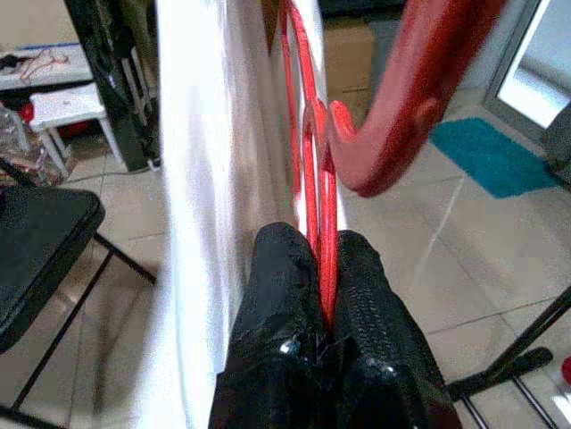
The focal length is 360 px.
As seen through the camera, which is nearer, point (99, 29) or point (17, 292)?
point (17, 292)

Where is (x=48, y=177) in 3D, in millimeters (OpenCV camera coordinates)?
(-928, -125, 1407)

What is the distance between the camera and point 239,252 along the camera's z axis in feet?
0.352

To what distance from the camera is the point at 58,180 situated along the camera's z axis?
55.63 inches

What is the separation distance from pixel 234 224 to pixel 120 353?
981 mm

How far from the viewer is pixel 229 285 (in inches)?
4.02

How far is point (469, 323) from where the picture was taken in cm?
93.7

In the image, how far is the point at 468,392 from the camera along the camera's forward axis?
0.801 m

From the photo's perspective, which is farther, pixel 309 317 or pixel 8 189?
pixel 8 189

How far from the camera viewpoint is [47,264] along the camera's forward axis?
69.0 cm

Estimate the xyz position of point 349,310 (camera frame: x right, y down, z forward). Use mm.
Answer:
(11, 18, 63)

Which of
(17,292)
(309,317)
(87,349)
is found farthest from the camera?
(87,349)

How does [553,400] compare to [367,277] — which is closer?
[367,277]

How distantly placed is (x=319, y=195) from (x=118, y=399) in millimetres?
979

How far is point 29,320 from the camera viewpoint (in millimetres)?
640

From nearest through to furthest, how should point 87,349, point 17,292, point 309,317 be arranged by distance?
point 309,317, point 17,292, point 87,349

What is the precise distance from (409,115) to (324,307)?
1.50 inches

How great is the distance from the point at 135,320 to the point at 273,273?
1.045m

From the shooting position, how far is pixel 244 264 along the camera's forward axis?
0.348 feet

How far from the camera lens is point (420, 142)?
66 millimetres

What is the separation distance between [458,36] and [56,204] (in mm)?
937

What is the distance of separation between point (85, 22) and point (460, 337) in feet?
4.533

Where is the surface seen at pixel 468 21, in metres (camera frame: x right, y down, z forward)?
(0.032, -0.032, 0.062)
